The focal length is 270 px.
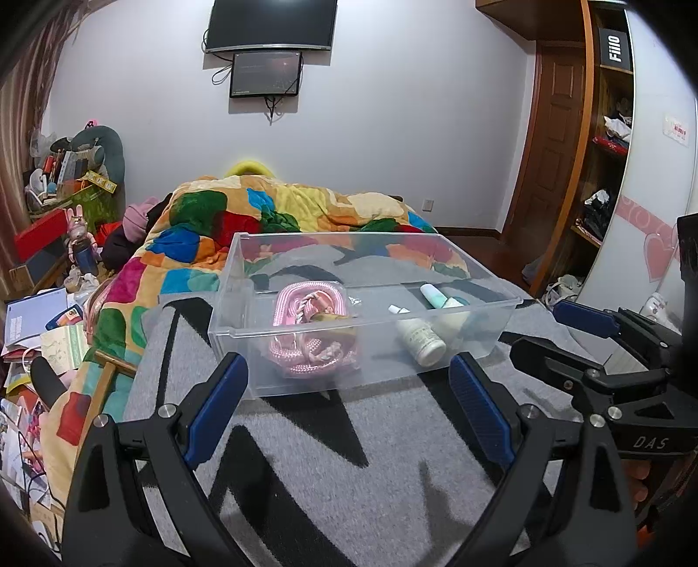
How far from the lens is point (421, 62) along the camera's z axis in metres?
1.301

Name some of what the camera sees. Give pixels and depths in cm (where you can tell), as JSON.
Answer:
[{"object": "white bottle", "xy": [421, 339], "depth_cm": 19.2}, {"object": "grey blanket", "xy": [349, 458], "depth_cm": 15.1}, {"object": "clear bin", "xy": [305, 339]}, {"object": "pink rope", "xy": [305, 305]}]

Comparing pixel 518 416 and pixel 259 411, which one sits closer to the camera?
pixel 518 416

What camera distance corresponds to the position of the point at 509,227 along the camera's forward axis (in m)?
2.112

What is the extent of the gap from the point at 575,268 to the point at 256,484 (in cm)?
190.2

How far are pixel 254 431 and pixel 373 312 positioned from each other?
181 millimetres

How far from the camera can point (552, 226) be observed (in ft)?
5.311

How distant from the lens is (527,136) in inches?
66.54

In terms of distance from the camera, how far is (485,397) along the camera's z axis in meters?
0.076

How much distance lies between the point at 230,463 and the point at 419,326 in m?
0.163

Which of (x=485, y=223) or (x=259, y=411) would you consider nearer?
(x=259, y=411)

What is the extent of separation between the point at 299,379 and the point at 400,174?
184.4 cm

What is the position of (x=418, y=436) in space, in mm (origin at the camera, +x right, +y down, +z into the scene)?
(50, 113, 168)

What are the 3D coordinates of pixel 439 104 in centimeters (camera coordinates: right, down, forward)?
(63.4, -125.2, 151.4)

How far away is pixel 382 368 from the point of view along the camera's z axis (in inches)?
7.88

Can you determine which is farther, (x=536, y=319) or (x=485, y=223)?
(x=485, y=223)

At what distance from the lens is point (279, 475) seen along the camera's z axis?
0.133m

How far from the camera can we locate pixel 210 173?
139.2 centimetres
